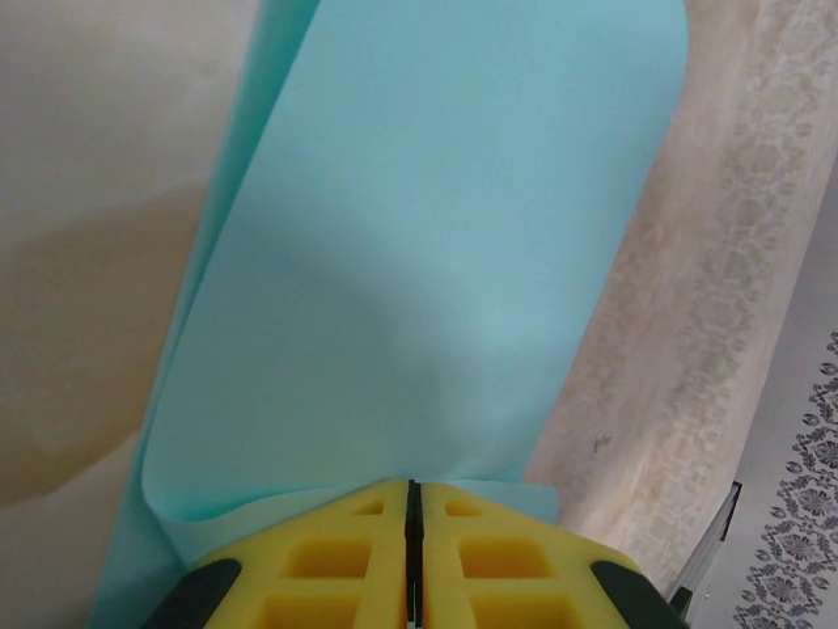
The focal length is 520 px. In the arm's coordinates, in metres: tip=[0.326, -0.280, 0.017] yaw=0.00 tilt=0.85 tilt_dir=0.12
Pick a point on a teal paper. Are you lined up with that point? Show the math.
Teal paper: pixel (406, 271)
Where the gripper would land if it went straight down: (399, 497)
Error right in the picture ~ 0.002 m
Error up in the picture ~ 0.043 m
Picture right, in the arm's axes = (cos(yaw), sin(yaw)) = (cos(0.00), sin(0.00)) = (1.000, 0.000)
Picture up, in the arm's axes = (-sin(yaw), cos(yaw)) = (0.000, 1.000)
Move = error right * picture right + error up * picture up = 0.002 * (1.000, 0.000) + 0.043 * (0.000, 1.000) = (0.002, 0.043) m
Target = tip + move = (0.326, -0.280) + (0.002, 0.043) = (0.328, -0.237) m
Length of the move = sqrt(0.002**2 + 0.043**2) = 0.043 m
Lined up (within 0.02 m)? 0.043 >= 0.02, so no
